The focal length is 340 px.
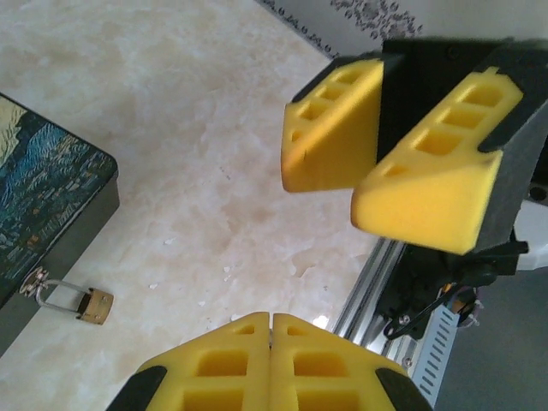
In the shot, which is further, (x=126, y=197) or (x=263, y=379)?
(x=126, y=197)

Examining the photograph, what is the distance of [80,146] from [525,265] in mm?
447

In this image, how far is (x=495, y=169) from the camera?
0.088m

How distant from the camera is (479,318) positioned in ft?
1.584

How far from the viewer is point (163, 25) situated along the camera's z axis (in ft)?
1.672

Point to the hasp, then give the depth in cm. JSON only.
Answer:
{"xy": [35, 283], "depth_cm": 26.4}

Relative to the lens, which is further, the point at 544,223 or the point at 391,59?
the point at 544,223

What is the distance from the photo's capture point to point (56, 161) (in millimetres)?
291

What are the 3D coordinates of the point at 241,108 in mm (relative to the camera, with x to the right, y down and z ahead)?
(-39, -147, 494)

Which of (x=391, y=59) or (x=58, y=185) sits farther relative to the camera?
(x=58, y=185)

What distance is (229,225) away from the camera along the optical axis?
0.414m

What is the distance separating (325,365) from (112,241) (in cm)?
34.2

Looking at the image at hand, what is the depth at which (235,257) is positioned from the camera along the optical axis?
0.401 meters

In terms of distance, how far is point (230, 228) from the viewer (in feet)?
1.356

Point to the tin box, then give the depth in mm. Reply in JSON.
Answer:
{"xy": [43, 197], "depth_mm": 276}

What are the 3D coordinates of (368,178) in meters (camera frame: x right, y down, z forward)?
(0.029, -0.009, 0.098)

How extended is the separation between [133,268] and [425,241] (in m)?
0.326

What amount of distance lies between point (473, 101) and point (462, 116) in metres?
0.012

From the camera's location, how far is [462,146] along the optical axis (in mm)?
92
